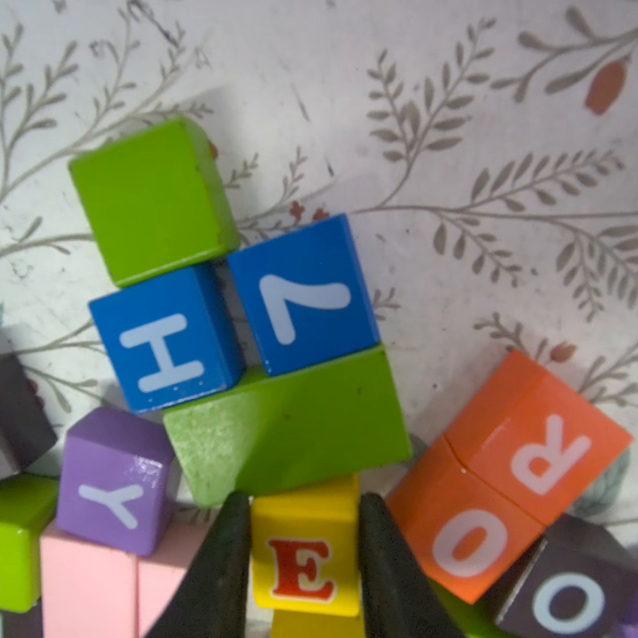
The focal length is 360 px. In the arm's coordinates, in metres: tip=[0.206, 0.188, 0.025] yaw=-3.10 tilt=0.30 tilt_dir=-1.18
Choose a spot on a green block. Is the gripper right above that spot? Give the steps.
Green block: at (148, 182)
Spot straight below the gripper: (307, 519)
Error right in the picture ≈ -0.037 m
Error up in the picture ≈ 0.080 m
Picture right, in the arm's axes = (cos(yaw), sin(yaw)) = (cos(-3.10), sin(-3.10)) = (-0.999, -0.042)
Picture up, in the arm's axes = (-sin(yaw), cos(yaw)) = (0.042, -0.999)
Move = error right * picture right + error up * picture up = -0.037 * (-0.999, -0.042) + 0.080 * (0.042, -0.999) = (0.040, -0.078) m
Goal = tip + move = (0.206, 0.188) + (0.040, -0.078) = (0.246, 0.110) m
Distance to move = sqrt(0.040^2 + (-0.078)^2) = 0.088 m
Lined up (within 0.02 m)? 0.088 >= 0.02, so no
